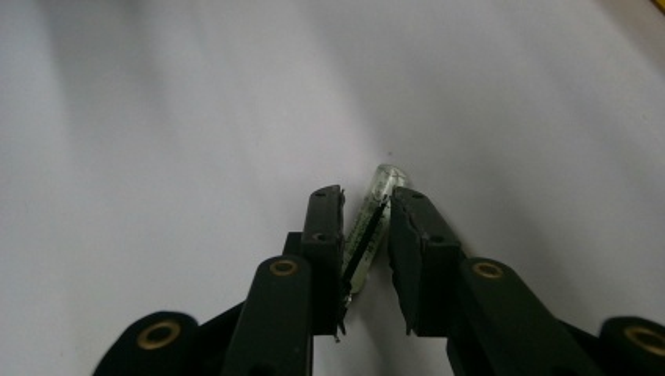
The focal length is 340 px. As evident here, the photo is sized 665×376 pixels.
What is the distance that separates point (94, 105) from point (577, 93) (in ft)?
0.63

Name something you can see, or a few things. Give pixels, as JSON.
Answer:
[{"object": "small clear tube", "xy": [374, 224]}]

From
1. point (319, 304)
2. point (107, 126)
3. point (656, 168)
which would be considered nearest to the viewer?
point (319, 304)

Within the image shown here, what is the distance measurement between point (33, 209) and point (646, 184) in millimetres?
222

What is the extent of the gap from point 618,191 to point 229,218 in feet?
0.44

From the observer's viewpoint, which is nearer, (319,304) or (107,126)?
(319,304)

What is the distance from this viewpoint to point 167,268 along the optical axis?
0.392 feet

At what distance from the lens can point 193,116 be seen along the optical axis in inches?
5.38

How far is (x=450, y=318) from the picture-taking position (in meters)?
0.07

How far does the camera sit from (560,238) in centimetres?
11.1

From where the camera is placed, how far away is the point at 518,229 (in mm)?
113

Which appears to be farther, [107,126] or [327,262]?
[107,126]

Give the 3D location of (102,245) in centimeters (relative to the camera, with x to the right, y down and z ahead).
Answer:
(-8.4, 2.1, 12.4)

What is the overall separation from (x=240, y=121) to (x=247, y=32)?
0.04 meters

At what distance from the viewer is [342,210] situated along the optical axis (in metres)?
0.09

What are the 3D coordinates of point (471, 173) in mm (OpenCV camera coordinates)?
(49, -5, 120)

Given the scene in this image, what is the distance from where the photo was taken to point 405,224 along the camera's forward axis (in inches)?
3.17

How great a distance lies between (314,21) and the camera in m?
0.14
